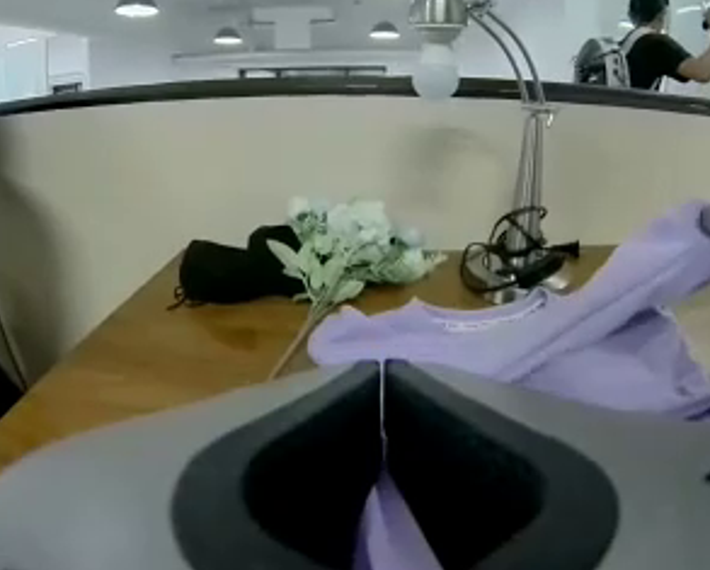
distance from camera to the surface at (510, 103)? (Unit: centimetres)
48.3 centimetres

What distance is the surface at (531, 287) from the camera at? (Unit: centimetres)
42.7 centimetres

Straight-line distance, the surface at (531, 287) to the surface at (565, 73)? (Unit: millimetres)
3242 millimetres

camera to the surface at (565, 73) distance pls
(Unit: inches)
100.3 inches

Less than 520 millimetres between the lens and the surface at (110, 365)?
yes

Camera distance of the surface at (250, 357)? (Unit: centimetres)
37.8 centimetres

